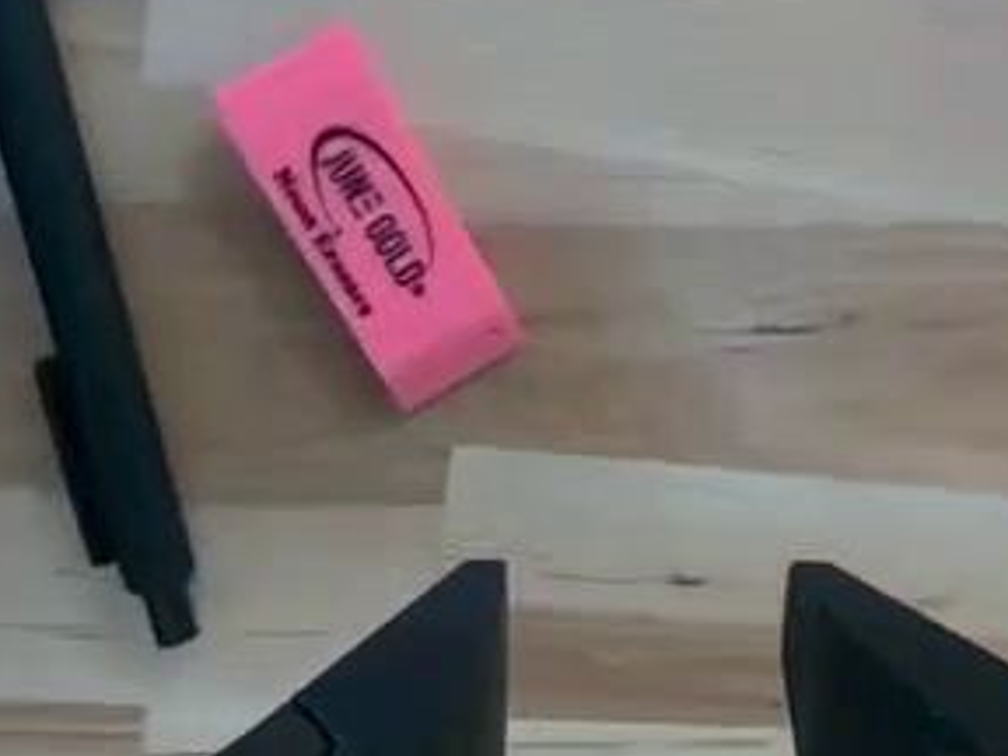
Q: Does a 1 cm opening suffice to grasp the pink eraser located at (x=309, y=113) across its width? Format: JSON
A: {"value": false}
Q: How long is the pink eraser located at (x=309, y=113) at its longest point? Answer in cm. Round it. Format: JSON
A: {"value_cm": 5}
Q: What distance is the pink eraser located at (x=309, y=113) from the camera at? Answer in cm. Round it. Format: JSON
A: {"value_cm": 15}
